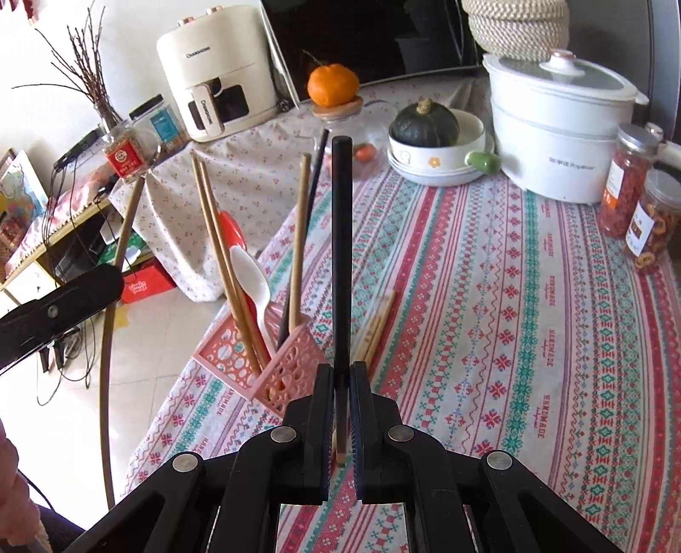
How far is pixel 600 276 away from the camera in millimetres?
283

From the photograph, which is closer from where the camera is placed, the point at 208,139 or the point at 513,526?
the point at 513,526

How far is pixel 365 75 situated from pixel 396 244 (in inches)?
14.56

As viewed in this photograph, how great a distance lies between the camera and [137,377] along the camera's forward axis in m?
0.797

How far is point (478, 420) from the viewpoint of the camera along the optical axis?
241mm

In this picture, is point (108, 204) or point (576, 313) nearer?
point (576, 313)

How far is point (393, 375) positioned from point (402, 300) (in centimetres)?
9.0

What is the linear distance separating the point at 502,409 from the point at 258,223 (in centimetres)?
69.9

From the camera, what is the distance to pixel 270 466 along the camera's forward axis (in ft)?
0.218

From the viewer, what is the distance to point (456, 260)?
1.174 ft

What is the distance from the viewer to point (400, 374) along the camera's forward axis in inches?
11.49

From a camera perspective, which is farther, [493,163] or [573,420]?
[493,163]

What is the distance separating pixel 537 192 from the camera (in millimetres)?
376

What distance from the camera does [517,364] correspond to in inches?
10.29

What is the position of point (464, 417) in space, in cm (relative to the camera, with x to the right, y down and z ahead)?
(10.7, 11.6, 24.6)

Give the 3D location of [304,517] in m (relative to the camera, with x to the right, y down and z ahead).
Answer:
(-0.033, 0.202, 0.221)

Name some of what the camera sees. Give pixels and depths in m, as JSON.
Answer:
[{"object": "dark squash", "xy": [430, 145], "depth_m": 0.406}, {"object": "white spoon", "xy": [252, 272], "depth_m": 0.243}, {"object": "air fryer", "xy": [213, 64], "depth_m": 0.488}, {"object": "patterned tablecloth", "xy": [511, 298], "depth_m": 0.308}, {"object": "red spoon", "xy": [228, 230], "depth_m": 0.250}, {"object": "white rice cooker", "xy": [558, 128], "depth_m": 0.280}]

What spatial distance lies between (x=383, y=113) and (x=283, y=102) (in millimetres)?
272
